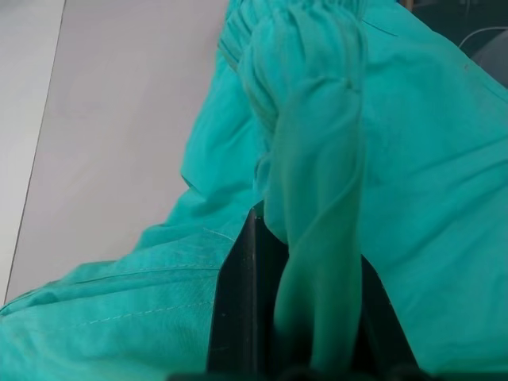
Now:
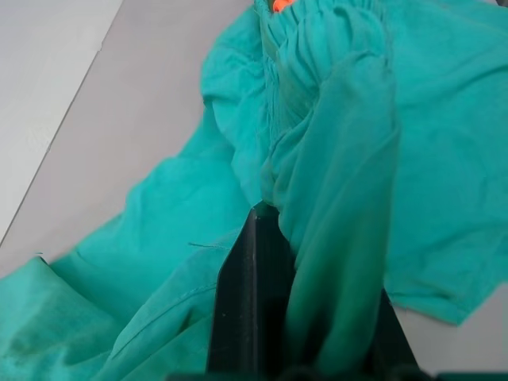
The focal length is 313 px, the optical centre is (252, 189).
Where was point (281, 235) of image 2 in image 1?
on the gripper
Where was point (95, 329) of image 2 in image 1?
out of view
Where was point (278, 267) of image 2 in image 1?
on the gripper
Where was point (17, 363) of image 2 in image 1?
out of view
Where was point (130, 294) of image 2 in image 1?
out of view
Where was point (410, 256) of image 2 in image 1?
hidden
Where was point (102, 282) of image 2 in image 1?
out of view
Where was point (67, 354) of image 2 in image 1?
out of view
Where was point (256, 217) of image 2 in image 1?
on the gripper
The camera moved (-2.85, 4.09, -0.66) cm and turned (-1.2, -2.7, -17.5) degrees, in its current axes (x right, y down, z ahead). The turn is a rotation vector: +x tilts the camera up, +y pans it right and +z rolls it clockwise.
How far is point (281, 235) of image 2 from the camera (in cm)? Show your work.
In image 1: it moves with the camera, so can't triangulate
Estimated depth ≈ 7.1 cm
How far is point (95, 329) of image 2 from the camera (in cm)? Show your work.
In image 1: out of view, so can't triangulate
Estimated depth ≈ 15.4 cm
